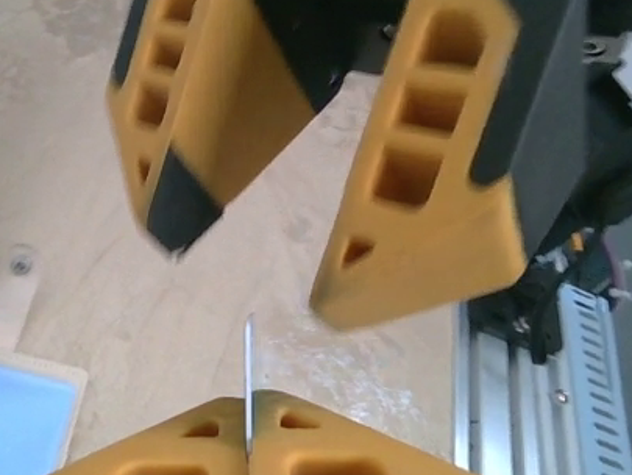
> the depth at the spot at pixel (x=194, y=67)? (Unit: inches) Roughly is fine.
5 inches
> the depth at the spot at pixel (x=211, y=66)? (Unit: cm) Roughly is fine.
13 centimetres
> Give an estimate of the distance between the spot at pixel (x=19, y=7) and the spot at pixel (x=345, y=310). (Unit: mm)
446 millimetres
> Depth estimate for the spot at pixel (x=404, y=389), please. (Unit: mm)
393 millimetres
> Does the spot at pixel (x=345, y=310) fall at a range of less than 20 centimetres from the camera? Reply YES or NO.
YES
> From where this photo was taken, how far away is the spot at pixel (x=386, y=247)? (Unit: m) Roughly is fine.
0.10 metres
